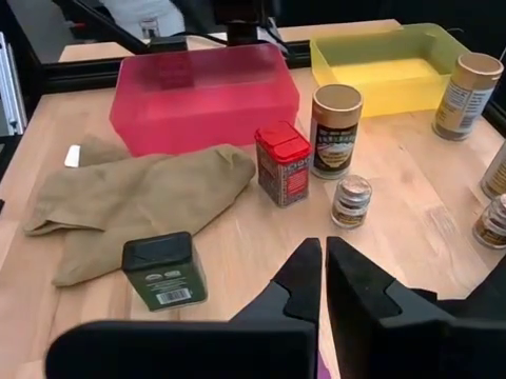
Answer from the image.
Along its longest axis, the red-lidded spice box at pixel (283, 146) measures 0.100 meters.
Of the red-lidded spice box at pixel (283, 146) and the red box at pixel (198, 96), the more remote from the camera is the red box.
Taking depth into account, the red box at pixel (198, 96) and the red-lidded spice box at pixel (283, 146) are 0.278 meters apart.
